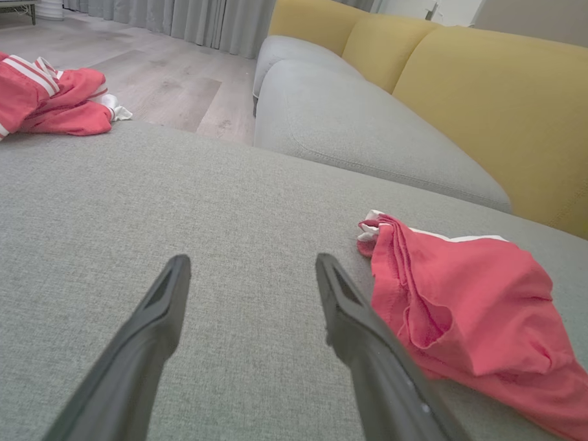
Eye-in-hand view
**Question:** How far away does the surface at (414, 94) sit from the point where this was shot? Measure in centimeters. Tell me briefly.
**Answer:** Looks like 145.5 cm.

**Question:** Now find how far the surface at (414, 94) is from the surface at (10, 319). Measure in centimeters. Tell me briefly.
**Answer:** Somewhere around 158.0 cm.

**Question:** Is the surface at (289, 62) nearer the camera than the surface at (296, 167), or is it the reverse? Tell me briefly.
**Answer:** That's the surface at (296, 167).

